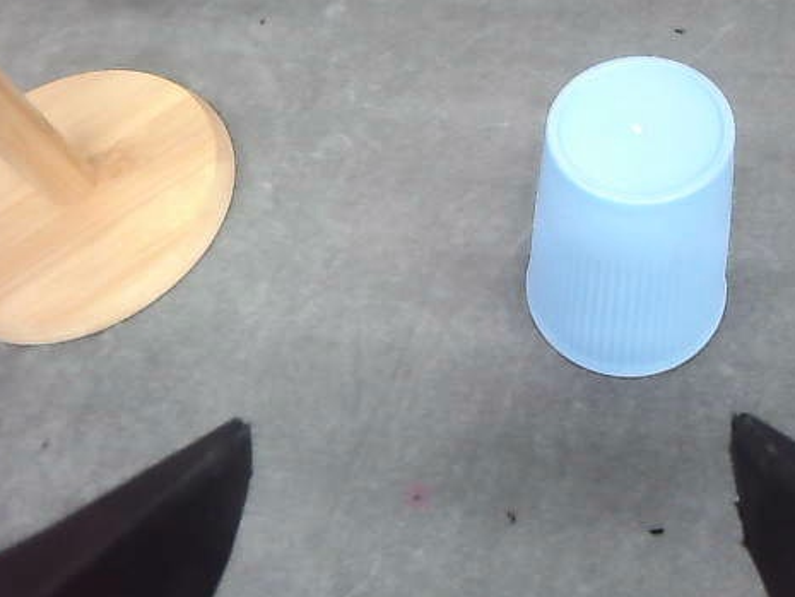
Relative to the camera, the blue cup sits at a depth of 25.8 centimetres.
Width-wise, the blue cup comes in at 6.4 centimetres.
